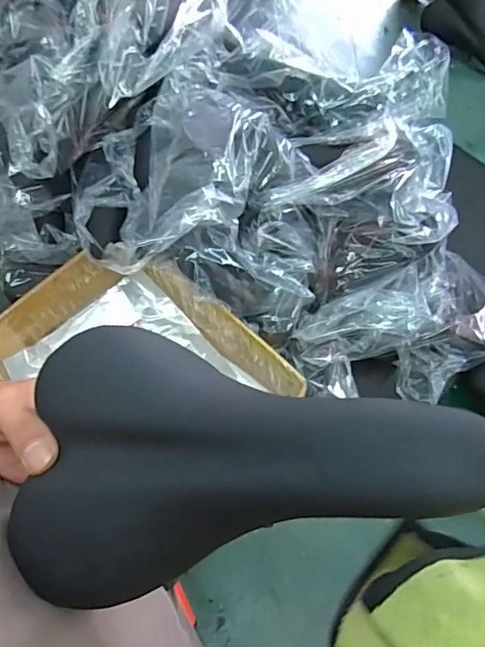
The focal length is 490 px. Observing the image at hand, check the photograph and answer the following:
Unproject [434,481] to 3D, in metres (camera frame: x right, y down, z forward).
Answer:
(0.079, 0.066, 0.196)

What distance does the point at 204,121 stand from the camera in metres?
0.681

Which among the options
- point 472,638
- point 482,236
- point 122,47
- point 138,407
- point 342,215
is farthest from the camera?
point 482,236

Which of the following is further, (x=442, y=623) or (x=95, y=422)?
(x=95, y=422)

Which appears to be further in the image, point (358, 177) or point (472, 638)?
point (358, 177)

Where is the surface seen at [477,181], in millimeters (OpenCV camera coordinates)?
(535, -319, 1136)

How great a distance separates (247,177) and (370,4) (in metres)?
1.366

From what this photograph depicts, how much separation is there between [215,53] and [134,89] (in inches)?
5.97

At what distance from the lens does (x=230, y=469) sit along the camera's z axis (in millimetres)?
225

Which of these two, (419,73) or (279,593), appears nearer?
(279,593)

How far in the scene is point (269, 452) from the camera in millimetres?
219

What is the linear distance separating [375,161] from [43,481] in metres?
0.688

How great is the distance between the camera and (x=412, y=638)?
0.635 feet

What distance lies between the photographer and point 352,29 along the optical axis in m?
1.713

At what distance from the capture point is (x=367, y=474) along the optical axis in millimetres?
203

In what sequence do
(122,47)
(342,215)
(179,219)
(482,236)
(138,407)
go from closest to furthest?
(138,407) → (179,219) → (122,47) → (342,215) → (482,236)

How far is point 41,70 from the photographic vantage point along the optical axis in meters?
0.711

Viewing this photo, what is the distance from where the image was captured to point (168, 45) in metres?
0.729

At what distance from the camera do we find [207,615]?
28.37 inches

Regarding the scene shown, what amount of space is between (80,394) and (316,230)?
619 millimetres

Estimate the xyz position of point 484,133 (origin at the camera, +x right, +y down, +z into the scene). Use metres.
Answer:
(0.605, -0.470, 1.259)

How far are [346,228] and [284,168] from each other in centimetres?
14.6

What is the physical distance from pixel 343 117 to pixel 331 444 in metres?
0.680
